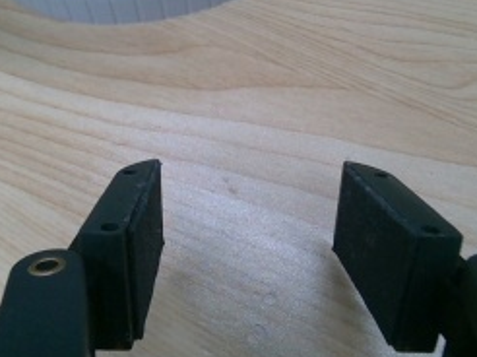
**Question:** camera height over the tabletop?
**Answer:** Approx. 10.9cm.

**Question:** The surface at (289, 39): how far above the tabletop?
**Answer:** Approx. 0.0cm.

